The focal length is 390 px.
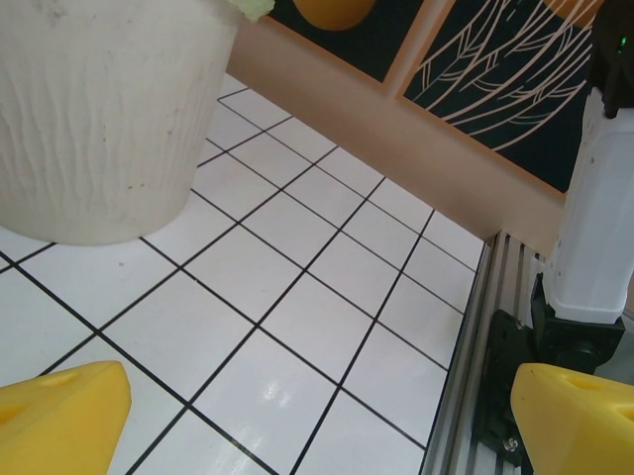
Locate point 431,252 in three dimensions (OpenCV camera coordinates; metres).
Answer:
(0.172, 0.020, 0.580)

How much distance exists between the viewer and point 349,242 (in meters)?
0.528

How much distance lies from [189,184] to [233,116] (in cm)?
23.9

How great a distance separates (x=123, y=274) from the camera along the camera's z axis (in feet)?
1.231

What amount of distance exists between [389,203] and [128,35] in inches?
18.09

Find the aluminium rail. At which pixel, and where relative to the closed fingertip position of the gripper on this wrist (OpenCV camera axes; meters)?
(475, 327), offset (0.207, 0.079, 0.411)

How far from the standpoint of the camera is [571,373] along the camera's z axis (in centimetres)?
8.5

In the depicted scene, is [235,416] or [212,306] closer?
[235,416]

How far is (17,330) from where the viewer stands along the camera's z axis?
1.014 ft

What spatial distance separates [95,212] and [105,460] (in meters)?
0.308

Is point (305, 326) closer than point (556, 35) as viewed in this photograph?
Yes

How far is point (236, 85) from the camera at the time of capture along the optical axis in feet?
2.316

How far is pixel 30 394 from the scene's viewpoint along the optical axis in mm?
73

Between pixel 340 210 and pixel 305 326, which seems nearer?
pixel 305 326

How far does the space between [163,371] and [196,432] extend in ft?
0.190

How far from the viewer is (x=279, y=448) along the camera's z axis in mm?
321

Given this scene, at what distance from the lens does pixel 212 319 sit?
37.8 centimetres

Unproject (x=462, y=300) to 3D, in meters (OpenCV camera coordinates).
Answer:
(0.201, 0.083, 0.534)
